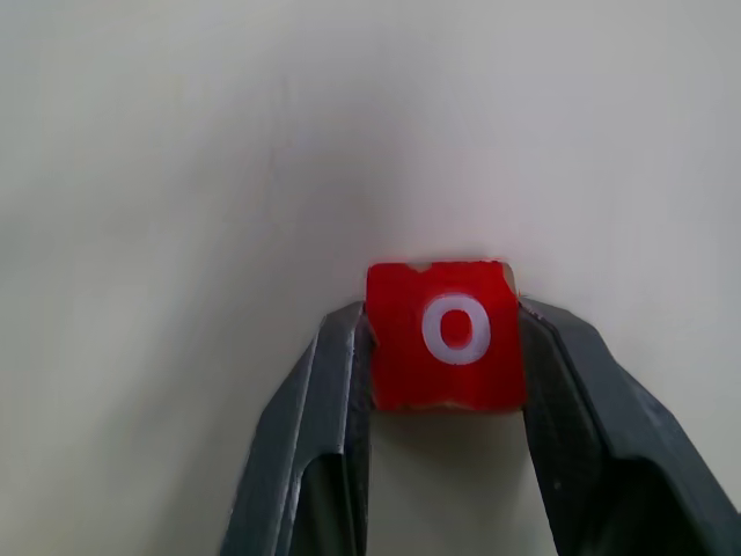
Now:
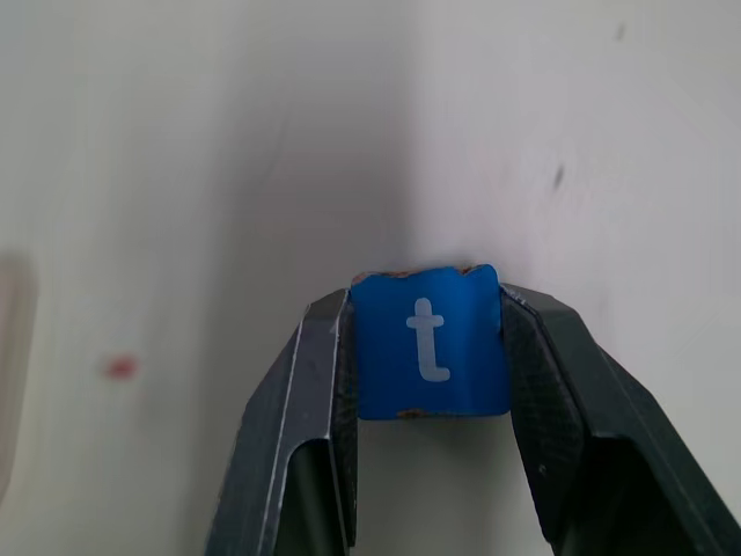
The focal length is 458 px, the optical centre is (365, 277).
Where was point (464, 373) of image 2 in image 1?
moved
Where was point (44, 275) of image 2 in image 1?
out of view
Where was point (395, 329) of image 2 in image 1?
moved
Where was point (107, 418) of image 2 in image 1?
out of view
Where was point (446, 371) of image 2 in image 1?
moved
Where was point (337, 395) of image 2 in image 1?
on the gripper
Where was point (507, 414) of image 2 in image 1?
on the gripper
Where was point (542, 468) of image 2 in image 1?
on the gripper
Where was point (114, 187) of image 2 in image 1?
[136, 520]
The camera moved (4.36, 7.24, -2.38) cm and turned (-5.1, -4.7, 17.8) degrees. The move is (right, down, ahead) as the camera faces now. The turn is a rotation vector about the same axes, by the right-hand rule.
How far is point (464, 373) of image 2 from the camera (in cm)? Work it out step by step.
In image 1: it moved, so can't triangulate
Depth: about 9.3 cm
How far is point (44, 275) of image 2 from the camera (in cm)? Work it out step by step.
In image 1: out of view, so can't triangulate
Depth: about 11.2 cm
